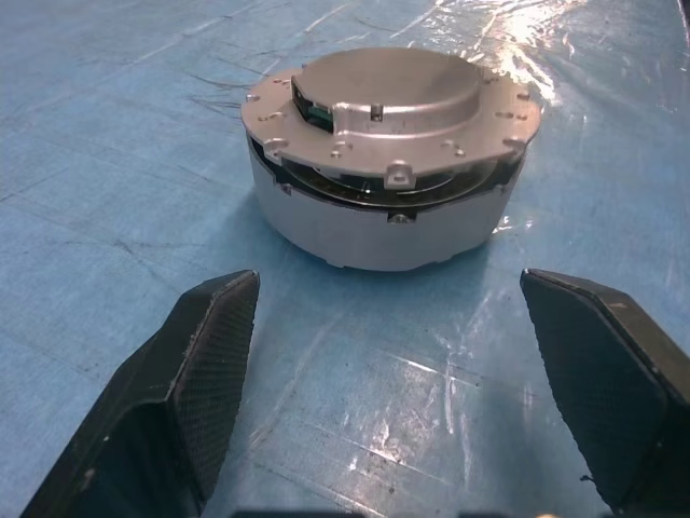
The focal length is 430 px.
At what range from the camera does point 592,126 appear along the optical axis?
0.718 feet

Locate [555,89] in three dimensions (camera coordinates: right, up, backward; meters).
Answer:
(0.120, 0.098, -0.243)

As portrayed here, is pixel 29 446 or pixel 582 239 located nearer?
pixel 29 446

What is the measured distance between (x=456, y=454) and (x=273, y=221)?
87mm

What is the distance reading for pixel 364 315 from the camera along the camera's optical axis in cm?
13.3

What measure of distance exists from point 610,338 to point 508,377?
0.056 m

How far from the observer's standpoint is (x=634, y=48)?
28.8 centimetres

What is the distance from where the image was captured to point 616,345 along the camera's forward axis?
2.69 inches

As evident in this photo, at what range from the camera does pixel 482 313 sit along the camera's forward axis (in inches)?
5.33

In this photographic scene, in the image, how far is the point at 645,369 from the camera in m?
0.063

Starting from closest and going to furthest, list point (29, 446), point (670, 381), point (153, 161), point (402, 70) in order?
1. point (670, 381)
2. point (29, 446)
3. point (402, 70)
4. point (153, 161)

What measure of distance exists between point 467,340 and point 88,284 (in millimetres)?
121

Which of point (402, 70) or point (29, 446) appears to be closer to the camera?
point (29, 446)

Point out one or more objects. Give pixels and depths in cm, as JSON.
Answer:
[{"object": "blue table cover", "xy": [453, 377], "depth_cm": 12.0}]

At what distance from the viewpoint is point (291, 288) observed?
0.138 m

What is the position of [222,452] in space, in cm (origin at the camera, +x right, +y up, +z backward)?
(-2.4, -3.7, -8.1)

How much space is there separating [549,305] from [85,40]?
305 mm

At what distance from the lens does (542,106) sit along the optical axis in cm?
22.9
